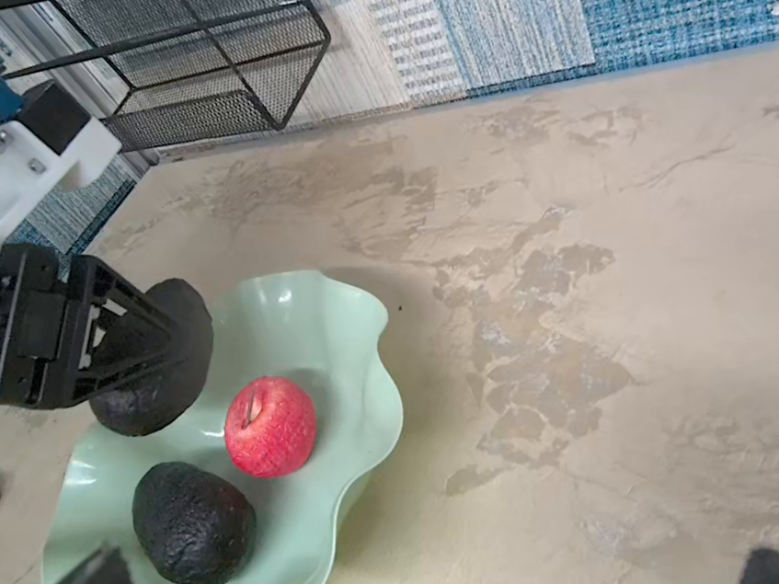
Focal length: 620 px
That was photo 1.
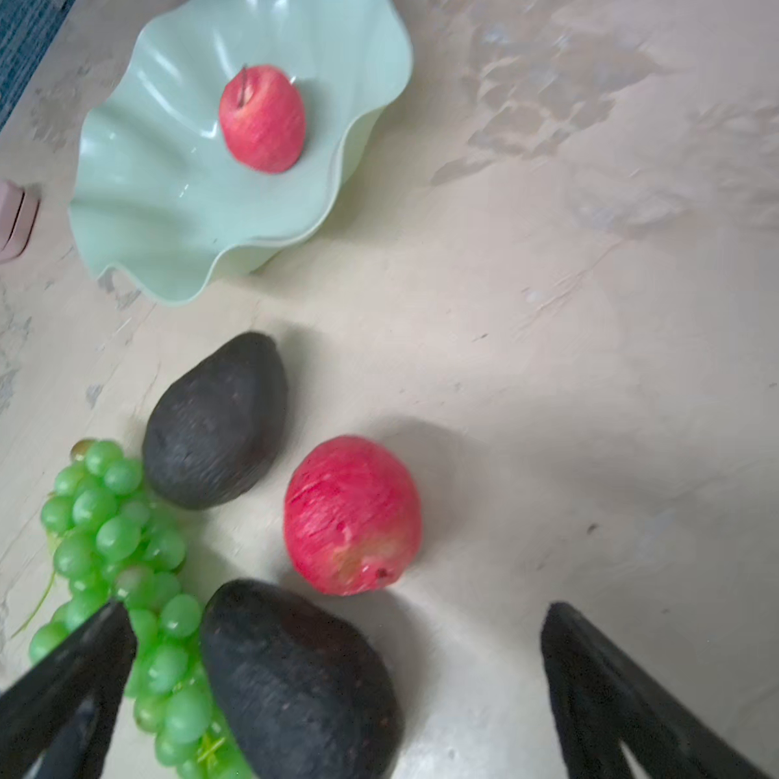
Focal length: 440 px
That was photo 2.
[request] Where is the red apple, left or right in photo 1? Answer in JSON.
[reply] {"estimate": "left"}
